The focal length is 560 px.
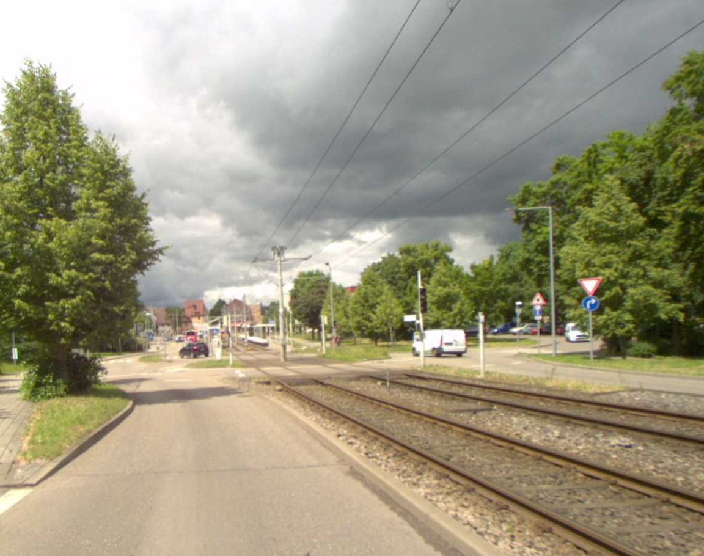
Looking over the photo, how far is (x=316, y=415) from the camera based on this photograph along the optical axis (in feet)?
41.2

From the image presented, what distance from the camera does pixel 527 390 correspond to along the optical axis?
16224mm

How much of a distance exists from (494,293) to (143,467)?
6464 cm

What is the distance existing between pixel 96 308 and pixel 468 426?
9862 mm

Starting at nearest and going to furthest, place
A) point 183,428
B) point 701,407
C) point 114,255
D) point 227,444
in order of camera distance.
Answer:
point 227,444
point 183,428
point 701,407
point 114,255

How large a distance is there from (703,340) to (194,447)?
3516 cm

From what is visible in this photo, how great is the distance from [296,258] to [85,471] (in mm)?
33166

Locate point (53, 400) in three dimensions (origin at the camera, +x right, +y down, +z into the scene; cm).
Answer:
(-831, 333, 1382)

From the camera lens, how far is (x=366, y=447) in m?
8.95

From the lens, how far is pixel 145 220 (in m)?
15.5

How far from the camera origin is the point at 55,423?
9499 millimetres

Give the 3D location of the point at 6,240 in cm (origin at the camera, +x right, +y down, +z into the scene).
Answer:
(-860, -106, 1251)

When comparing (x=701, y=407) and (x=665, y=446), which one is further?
(x=701, y=407)

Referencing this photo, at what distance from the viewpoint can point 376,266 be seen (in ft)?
266

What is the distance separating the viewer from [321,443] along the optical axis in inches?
319

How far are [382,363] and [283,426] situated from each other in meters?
19.9

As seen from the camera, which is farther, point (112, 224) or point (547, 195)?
point (547, 195)

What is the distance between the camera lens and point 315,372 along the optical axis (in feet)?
79.6

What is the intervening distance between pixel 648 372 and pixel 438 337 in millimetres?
19086

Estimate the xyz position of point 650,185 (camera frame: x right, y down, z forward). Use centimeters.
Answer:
(1537, -468, 3641)

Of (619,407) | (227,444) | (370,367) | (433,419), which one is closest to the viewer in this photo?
(227,444)

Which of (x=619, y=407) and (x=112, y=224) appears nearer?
(x=619, y=407)

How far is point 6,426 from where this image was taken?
975cm
